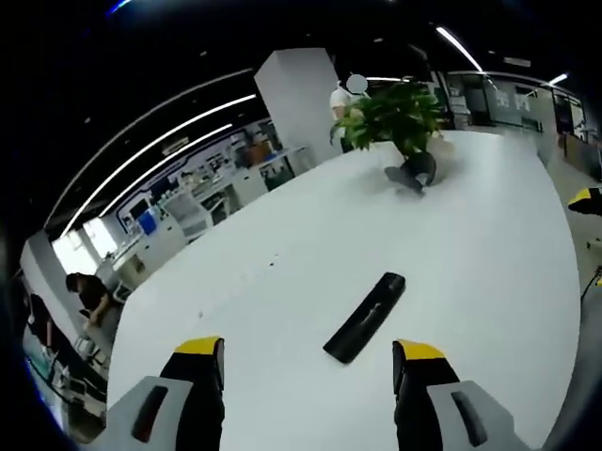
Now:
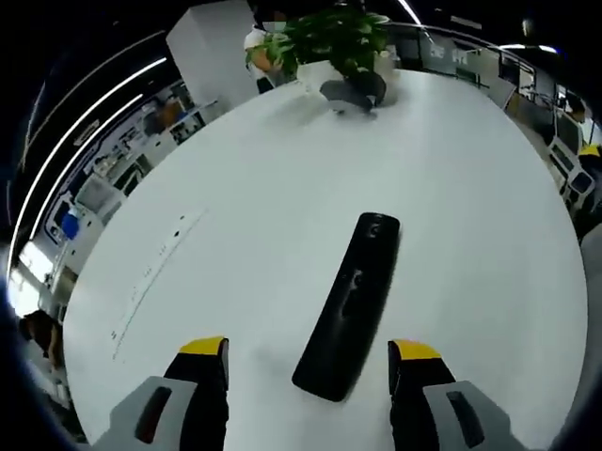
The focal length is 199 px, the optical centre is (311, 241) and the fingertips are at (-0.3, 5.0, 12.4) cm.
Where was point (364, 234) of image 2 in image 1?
[385, 284]
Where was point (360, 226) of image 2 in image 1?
[383, 279]
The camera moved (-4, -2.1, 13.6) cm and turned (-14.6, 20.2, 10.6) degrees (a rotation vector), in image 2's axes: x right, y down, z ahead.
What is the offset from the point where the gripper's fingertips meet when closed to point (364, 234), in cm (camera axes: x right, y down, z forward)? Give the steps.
Match in image 1: (385, 284)
Lens distortion: too large to triangulate
Depth ≈ 16.1 cm
Right of the camera = (x - centre x) · depth / focal length = (364 - 311) · 16.1 / 199 = 4.3 cm
Down from the camera = (y - centre y) · depth / focal length = (234 - 241) · 16.1 / 199 = -0.6 cm
From the fingertips = (right, down, depth) - fingertips = (4.3, -0.6, 16.1) - (-0.3, 5.0, 12.4) = (4.6, -5.6, 3.7) cm
Between the fingers? no
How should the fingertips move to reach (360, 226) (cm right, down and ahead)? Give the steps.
Match in image 1: (383, 279)
Lens distortion: too large to triangulate
Depth ≈ 16.8 cm
Right of the camera = (x - centre x) · depth / focal length = (360 - 311) · 16.8 / 199 = 4.1 cm
Down from the camera = (y - centre y) · depth / focal length = (226 - 241) · 16.8 / 199 = -1.3 cm
From the fingertips = (right, down, depth) - fingertips = (4.1, -1.3, 16.8) - (-0.3, 5.0, 12.4) = (4.4, -6.3, 4.4) cm
Between the fingers? no
